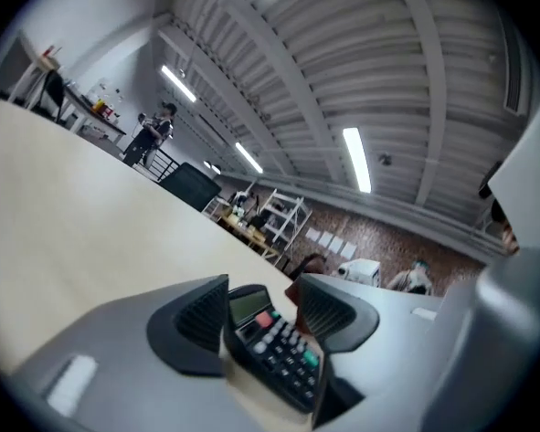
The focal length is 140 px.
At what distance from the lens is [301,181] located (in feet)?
12.650

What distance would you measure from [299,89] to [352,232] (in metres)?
2.901

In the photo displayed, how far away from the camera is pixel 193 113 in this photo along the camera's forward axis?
12.276ft

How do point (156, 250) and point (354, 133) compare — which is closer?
point (156, 250)

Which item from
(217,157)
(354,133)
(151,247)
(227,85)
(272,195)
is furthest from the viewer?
(217,157)

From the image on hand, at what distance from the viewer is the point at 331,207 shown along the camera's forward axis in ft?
11.112

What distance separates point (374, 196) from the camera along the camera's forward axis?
98.34 inches

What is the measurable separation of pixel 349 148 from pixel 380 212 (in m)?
1.829

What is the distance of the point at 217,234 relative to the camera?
542 millimetres

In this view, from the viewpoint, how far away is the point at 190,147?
4.340 metres

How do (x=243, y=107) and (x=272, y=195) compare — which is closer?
(x=243, y=107)

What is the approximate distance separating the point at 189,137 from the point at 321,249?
18.452ft

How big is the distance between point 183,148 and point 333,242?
5715mm

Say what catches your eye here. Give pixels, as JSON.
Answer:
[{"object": "calculator", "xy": [272, 349]}]

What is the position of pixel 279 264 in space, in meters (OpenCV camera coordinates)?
(0.230, 1.204, 3.332)

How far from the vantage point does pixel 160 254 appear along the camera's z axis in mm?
178

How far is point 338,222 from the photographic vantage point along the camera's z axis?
3099 millimetres

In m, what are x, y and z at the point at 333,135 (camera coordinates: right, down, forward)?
(1.211, -1.508, 2.257)
